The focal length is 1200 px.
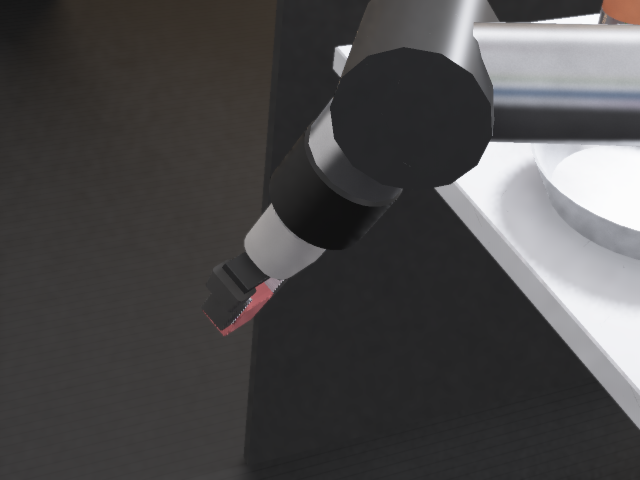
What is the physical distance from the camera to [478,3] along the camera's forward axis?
0.661 metres

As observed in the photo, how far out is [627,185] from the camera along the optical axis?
1137 mm

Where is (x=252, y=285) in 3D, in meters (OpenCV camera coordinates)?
(-0.042, 0.028, 0.744)

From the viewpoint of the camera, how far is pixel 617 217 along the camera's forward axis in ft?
3.582

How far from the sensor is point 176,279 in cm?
223.6

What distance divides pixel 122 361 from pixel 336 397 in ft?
1.327

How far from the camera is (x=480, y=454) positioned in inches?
76.63

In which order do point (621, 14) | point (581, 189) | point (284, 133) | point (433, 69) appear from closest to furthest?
point (433, 69) → point (581, 189) → point (621, 14) → point (284, 133)

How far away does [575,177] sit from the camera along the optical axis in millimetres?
1140

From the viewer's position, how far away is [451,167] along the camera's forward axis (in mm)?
632

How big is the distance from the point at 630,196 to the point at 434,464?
899 mm

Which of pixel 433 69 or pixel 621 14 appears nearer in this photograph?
pixel 433 69

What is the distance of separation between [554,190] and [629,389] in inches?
8.29

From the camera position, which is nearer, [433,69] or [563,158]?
[433,69]

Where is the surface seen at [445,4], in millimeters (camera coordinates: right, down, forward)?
(67, -126, 641)

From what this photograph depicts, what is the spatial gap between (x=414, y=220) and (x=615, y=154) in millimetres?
556

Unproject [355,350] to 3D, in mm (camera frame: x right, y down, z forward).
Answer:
(54, 168, 1825)

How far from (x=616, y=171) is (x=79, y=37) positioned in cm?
204.9

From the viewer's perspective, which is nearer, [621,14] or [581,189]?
[581,189]

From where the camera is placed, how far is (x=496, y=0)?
153.6 centimetres

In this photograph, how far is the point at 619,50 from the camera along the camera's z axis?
61.9 cm

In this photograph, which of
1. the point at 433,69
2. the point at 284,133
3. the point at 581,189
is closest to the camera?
the point at 433,69

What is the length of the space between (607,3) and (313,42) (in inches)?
15.03
